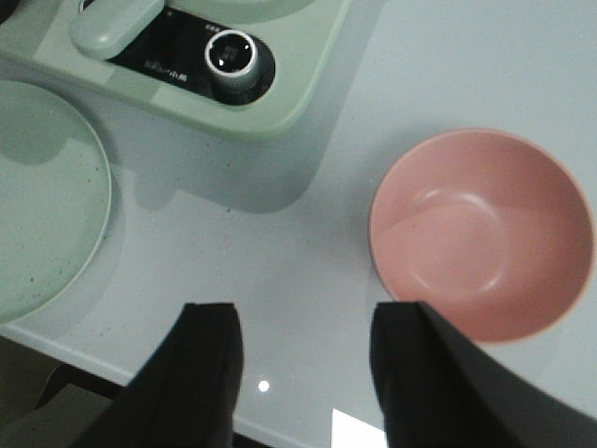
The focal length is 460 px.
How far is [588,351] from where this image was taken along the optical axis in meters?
0.325

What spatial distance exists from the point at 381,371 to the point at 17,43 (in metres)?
0.333

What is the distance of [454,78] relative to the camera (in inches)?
14.48

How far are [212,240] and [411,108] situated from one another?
0.186m

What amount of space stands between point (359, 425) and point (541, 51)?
0.319 m

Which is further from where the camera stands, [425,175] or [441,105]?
[441,105]

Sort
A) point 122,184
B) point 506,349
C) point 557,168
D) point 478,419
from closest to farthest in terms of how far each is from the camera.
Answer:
point 478,419
point 557,168
point 506,349
point 122,184

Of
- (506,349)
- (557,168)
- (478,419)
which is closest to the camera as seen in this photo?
(478,419)

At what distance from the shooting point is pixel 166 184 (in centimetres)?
35.4

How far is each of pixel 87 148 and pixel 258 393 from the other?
22.2 cm

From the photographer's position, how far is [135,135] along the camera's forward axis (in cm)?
36.1

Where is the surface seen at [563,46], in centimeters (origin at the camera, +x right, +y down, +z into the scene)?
(21.5, -13.4, 37.2)

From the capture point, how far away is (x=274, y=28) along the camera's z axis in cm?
31.0

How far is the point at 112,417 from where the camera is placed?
74 mm

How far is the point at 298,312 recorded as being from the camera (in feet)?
1.099

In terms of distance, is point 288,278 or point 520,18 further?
point 520,18

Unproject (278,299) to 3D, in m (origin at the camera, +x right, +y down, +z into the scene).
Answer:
(-0.013, 0.063, 0.337)

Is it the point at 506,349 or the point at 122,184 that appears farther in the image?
the point at 122,184

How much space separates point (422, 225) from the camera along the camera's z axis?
1.071 ft

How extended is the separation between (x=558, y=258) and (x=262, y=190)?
204 millimetres

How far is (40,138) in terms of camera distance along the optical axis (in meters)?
0.356

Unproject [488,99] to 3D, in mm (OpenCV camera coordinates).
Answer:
(152, -89, 364)

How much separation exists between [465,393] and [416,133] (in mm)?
305
